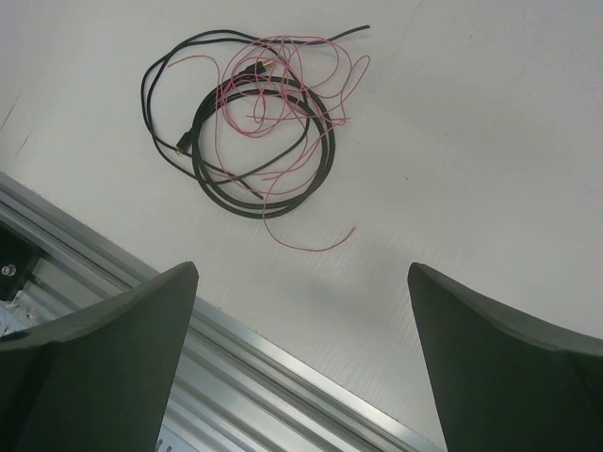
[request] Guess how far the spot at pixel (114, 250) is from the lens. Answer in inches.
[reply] 15.8 inches
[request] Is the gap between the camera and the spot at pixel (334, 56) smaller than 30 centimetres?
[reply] no
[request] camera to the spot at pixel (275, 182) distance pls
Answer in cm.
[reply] 37.5 centimetres
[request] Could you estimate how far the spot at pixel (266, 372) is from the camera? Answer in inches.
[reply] 14.1 inches
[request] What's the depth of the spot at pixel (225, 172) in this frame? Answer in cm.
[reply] 38.3 centimetres
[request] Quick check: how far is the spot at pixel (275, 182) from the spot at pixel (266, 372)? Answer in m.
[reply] 0.189 metres
